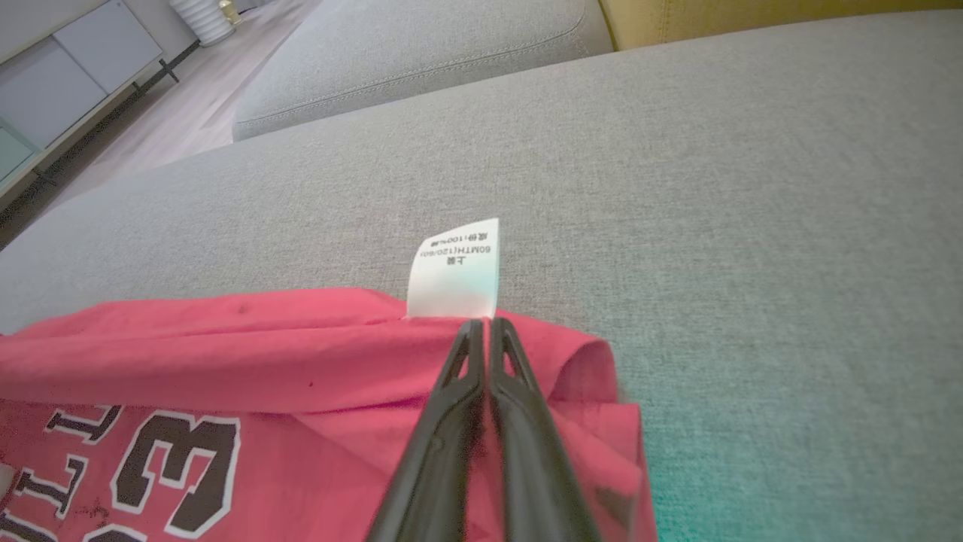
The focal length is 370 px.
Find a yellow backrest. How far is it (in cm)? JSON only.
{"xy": [647, 21], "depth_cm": 37.6}
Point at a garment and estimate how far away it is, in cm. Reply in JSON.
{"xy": [272, 392], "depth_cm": 12.6}
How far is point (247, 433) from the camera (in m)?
0.143
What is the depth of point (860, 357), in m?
0.113
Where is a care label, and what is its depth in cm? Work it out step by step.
Position in the image: (453, 283)
Opposite edges: (411, 267), (499, 267)
Span in pixels = 499 - 411 = 88 px
Actual span ≈ 2.6 cm
Depth = focal length × actual span / span in pixels = 370 × 2.6 / 88 = 10.9 cm
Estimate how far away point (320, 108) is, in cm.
48.7
